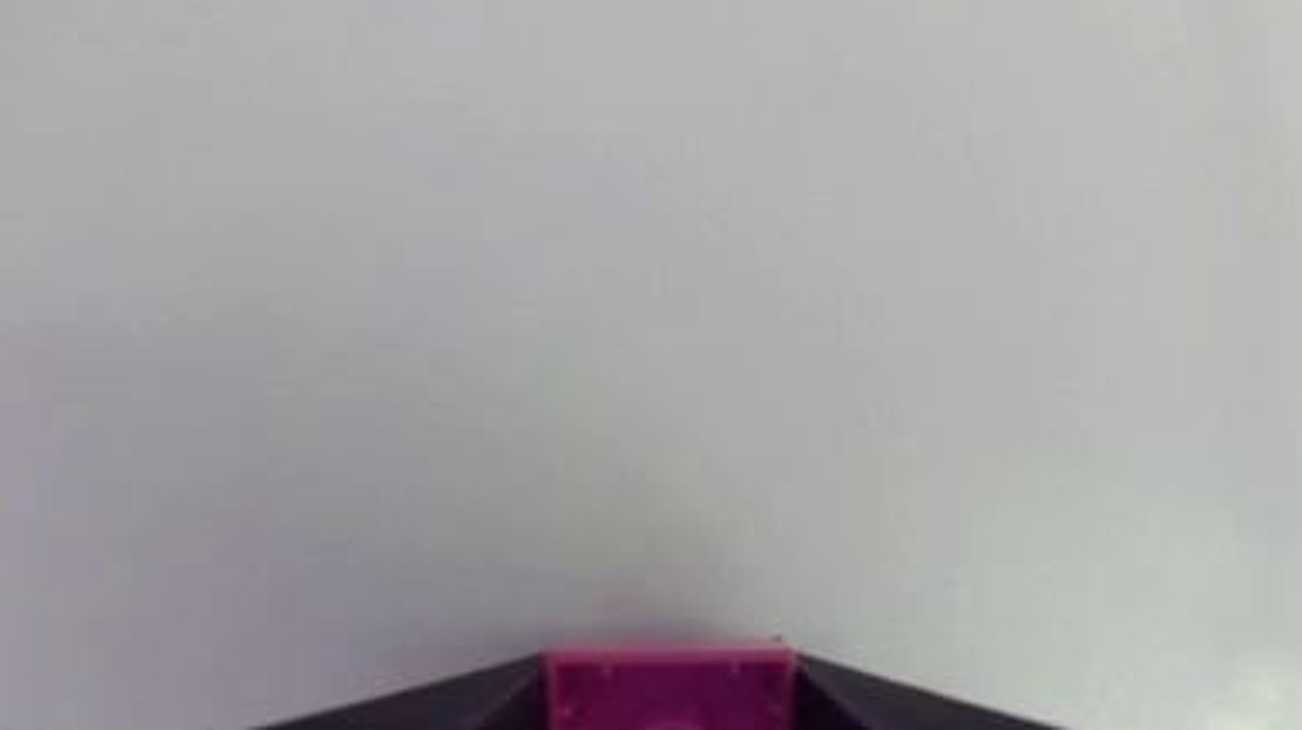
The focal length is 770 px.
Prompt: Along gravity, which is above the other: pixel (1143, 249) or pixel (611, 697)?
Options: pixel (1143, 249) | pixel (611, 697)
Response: pixel (611, 697)

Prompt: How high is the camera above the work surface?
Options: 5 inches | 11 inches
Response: 5 inches

